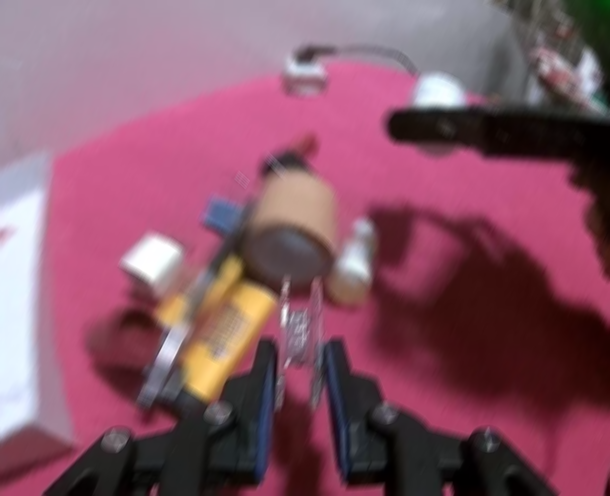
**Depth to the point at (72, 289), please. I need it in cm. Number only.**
19.6

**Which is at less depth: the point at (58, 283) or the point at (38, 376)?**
point at (38, 376)

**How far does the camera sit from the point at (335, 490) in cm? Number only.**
11.5

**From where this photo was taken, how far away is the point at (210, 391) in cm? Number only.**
14.0

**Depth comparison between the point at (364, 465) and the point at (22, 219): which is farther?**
point at (22, 219)

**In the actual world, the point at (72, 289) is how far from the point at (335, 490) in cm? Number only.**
21.0

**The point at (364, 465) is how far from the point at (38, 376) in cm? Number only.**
14.0

